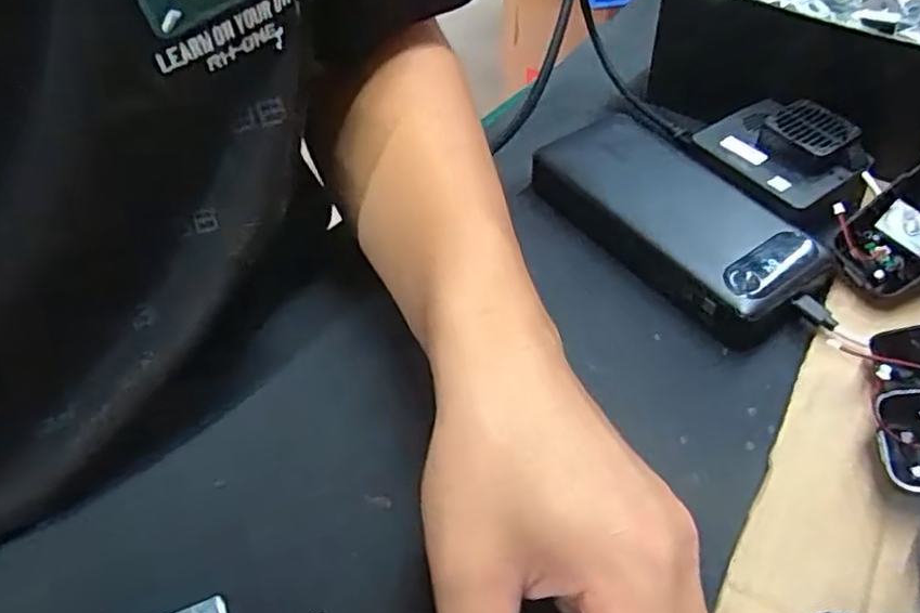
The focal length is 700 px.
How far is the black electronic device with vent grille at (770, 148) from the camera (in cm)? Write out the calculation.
Edge pixels: (692, 136), (869, 162)
True size ≈ 9.8 cm
Size in the image = √((869 − 692)² + (162 − 136)²) = 179 px
Depth = focal length × true size / size in the image = 700 × 9.8 / 179 = 38.3 cm
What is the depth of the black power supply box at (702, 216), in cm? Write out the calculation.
Edge pixels: (554, 140), (787, 319)
True size ≈ 15.5 cm
Size in the image = √((787 − 554)² + (319 − 140)²) = 294 px
Depth = focal length × true size / size in the image = 700 × 15.5 / 294 = 36.9 cm
